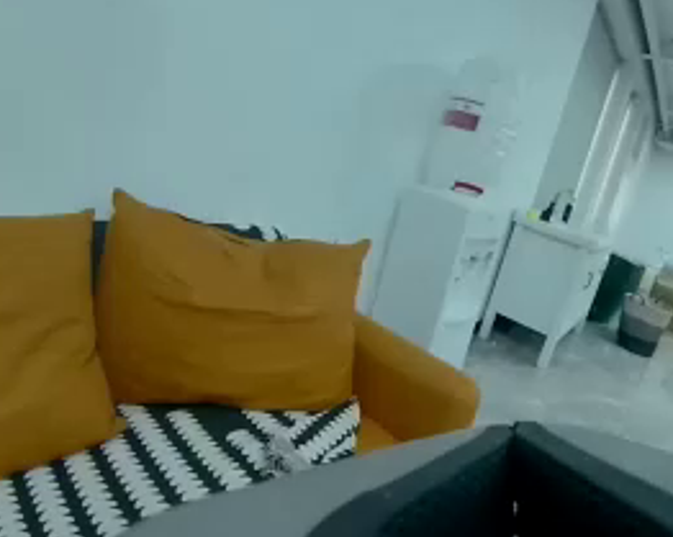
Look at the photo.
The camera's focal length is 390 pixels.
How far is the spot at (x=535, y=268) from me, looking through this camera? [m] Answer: About 1.944 m
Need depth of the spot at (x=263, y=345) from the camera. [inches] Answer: About 30.3 in
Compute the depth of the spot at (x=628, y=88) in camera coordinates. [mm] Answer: About 2974 mm
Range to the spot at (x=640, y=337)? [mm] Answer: About 2231 mm
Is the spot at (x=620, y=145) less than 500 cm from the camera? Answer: Yes
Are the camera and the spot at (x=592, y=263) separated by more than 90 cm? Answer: Yes
